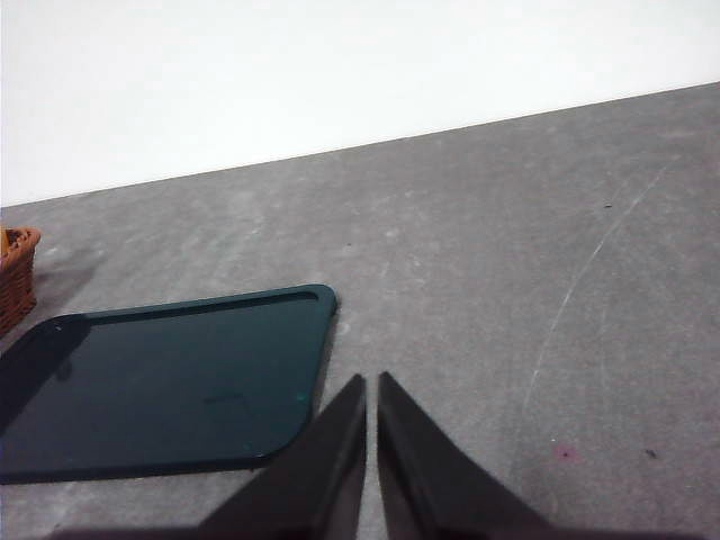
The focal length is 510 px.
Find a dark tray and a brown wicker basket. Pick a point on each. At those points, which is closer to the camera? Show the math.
Dark tray: at (200, 385), depth ≈ 33.2 cm
Brown wicker basket: at (18, 300), depth ≈ 45.9 cm
Comparison: 33.2 < 45.9
Closer: dark tray
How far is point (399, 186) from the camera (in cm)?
55.7
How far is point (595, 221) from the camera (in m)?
0.42
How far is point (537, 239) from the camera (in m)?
0.41
